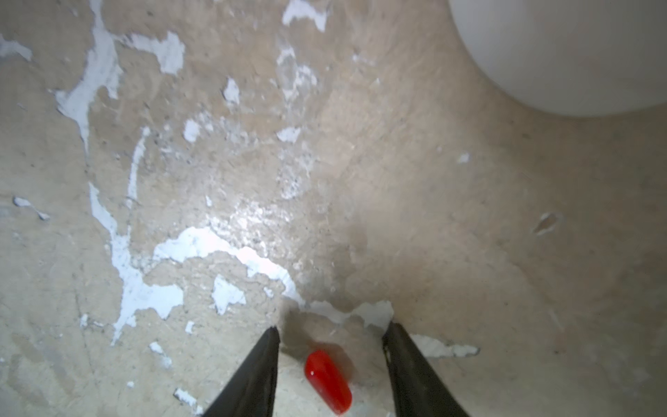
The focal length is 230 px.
Q1. In the camera's picture, would you move the gripper up or down to point at the loose sleeve located at x=328, y=381?
A1. down

Q2. Sideways move to line up with the loose sleeve located at x=328, y=381, please.
A2. left: 0.2 cm

